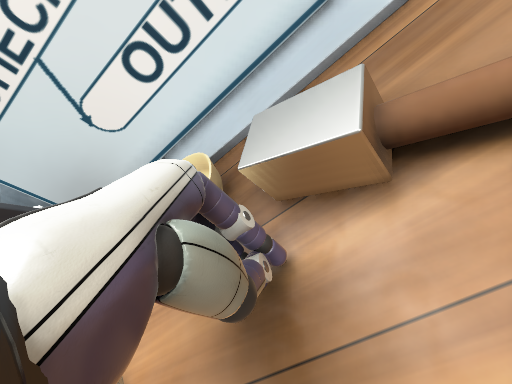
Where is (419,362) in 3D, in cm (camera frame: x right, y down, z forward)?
(6.9, 7.2, 11.1)

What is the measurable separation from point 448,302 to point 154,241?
0.125 metres

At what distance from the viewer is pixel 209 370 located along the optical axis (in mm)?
179

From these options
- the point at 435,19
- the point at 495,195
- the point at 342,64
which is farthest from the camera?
the point at 342,64

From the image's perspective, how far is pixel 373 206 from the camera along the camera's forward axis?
0.527 ft

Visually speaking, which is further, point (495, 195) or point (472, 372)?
point (495, 195)

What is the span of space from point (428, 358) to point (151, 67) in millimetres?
378

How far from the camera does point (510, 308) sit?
0.102 metres

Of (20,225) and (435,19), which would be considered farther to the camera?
(435,19)

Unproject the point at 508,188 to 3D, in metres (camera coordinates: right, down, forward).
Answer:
(0.117, -0.002, 0.121)

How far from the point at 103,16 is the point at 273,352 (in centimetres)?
36.6

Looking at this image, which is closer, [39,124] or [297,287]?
[297,287]

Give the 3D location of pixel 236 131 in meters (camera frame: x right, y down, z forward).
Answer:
(-0.023, -0.070, 0.305)

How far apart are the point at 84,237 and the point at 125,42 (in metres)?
0.333

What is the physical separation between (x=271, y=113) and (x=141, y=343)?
235mm

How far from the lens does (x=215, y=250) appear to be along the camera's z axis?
0.089 metres

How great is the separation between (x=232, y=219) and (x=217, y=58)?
271mm

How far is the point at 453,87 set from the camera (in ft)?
0.419

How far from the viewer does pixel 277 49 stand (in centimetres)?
34.6

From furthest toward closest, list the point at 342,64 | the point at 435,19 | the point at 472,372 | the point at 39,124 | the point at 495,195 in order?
the point at 39,124 > the point at 342,64 > the point at 435,19 > the point at 495,195 > the point at 472,372

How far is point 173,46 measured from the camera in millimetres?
320

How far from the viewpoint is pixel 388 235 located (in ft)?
0.479

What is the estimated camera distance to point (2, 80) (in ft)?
1.038
